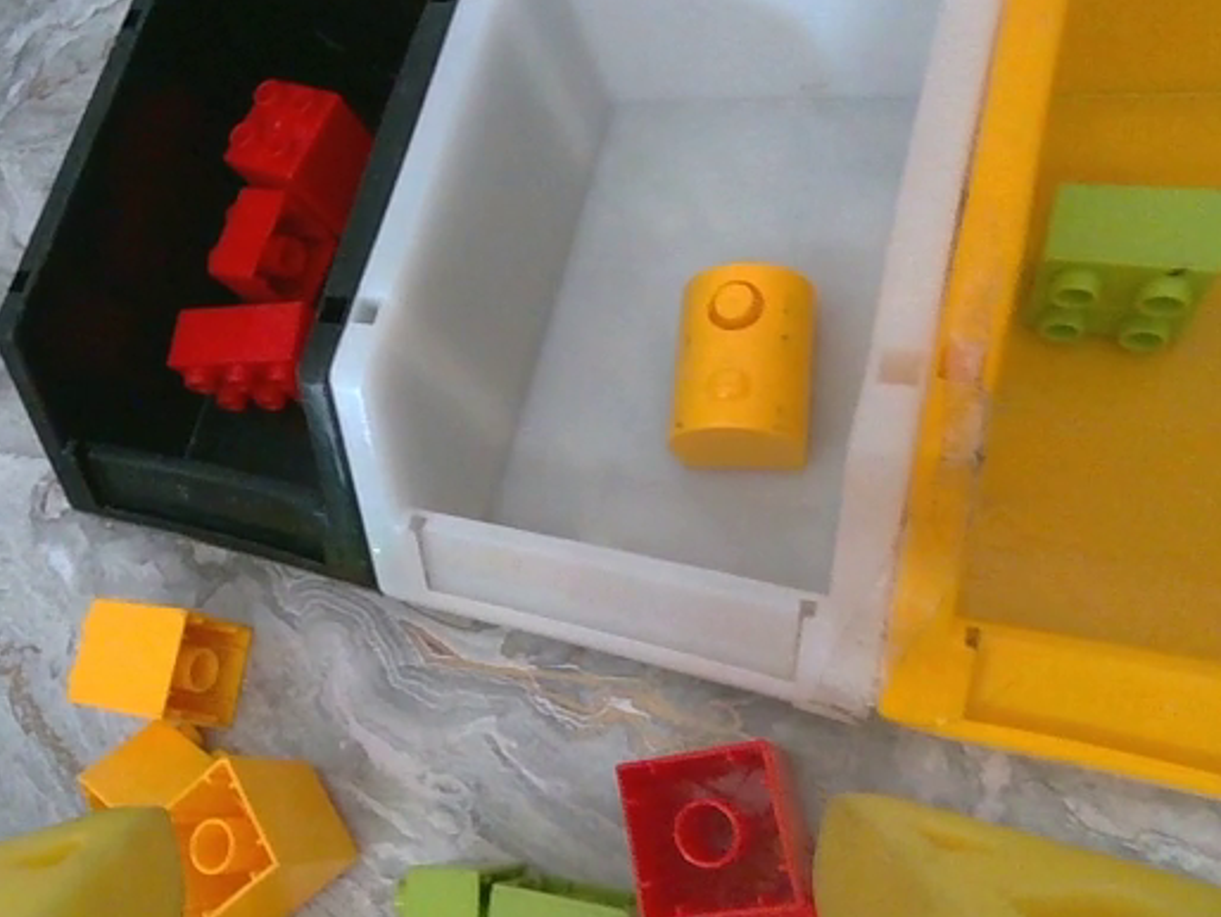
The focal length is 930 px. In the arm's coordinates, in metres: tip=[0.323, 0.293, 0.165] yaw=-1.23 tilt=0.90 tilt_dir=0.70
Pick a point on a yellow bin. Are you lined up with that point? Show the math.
Yellow bin: at (1055, 694)
Spot straight below the gripper: (717, 853)
Offset right in the image ≈ 0.064 m
Offset up in the image ≈ 0.025 m
Image right, in the arm's axes = (cos(yaw), sin(yaw)) = (cos(-1.23), sin(-1.23)) = (0.334, -0.942)
Image up, in the arm's axes = (-sin(yaw), cos(yaw)) = (0.942, 0.334)
Move = offset right × image right + offset up × image up = 0.064 × (0.334, -0.942) + 0.025 × (0.942, 0.334) = (0.045, -0.052) m
Target = tip + move = (0.323, 0.293) + (0.045, -0.052) = (0.368, 0.241) m
Distance to move = √(0.045² + (-0.052)²) = 0.069 m
Lined up (within 0.02 m)? 0.069 ≥ 0.02, so no
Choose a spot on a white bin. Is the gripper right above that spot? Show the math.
White bin: at (604, 602)
Spot straight below the gripper: (717, 853)
Offset right in the image ≈ -0.020 m
Offset up in the image ≈ 0.053 m
Image right, in the arm's axes = (cos(yaw), sin(yaw)) = (cos(-1.23), sin(-1.23)) = (0.334, -0.942)
Image up, in the arm's axes = (-sin(yaw), cos(yaw)) = (0.942, 0.334)
Move = offset right × image right + offset up × image up = -0.020 × (0.334, -0.942) + 0.053 × (0.942, 0.334) = (0.043, 0.037) m
Target = tip + move = (0.323, 0.293) + (0.043, 0.037) = (0.366, 0.330) m
Distance to move = √(0.043² + 0.037²) = 0.057 m
Lined up (within 0.02 m)? 0.057 ≥ 0.02, so no
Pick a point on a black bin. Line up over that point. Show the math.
Black bin: at (203, 497)
Spot straight below the gripper: (717, 853)
Offset right in the image ≈ -0.134 m
Offset up in the image ≈ 0.096 m
Image right, in the arm's axes = (cos(yaw), sin(yaw)) = (cos(-1.23), sin(-1.23)) = (0.334, -0.942)
Image up, in the arm's axes = (-sin(yaw), cos(yaw)) = (0.942, 0.334)
Move = offset right × image right + offset up × image up = -0.134 × (0.334, -0.942) + 0.096 × (0.942, 0.334) = (0.046, 0.158) m
Target = tip + move = (0.323, 0.293) + (0.046, 0.158) = (0.369, 0.451) m
Distance to move = √(0.046² + 0.158²) = 0.165 m
Lined up already (within 0.02 m)? 0.165 ≥ 0.02, so no
